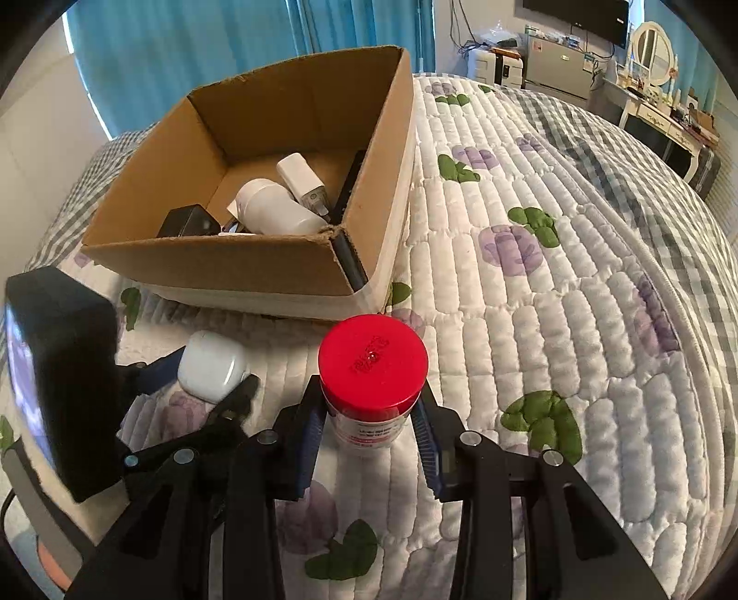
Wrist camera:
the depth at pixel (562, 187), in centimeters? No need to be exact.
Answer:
Maybe 17 centimeters.
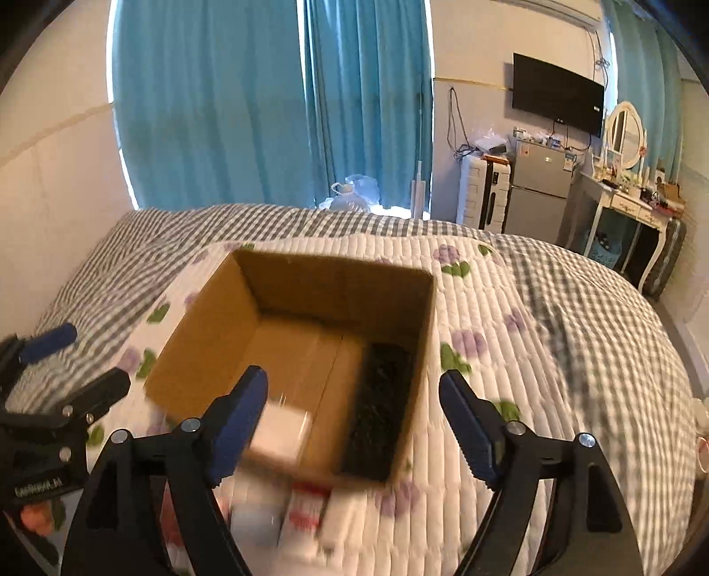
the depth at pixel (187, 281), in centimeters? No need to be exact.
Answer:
Maybe 39 centimeters.
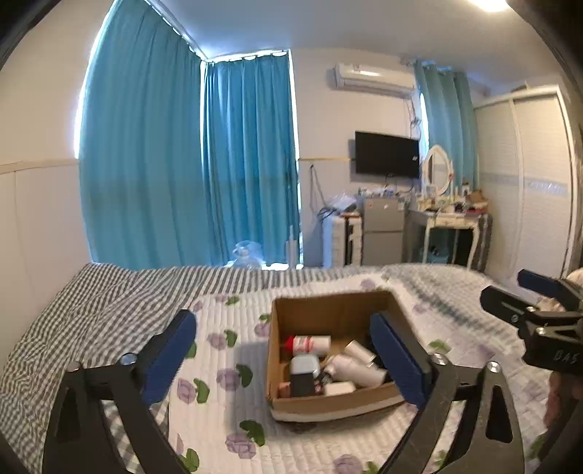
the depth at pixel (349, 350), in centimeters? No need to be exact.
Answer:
Maybe 33 centimeters.
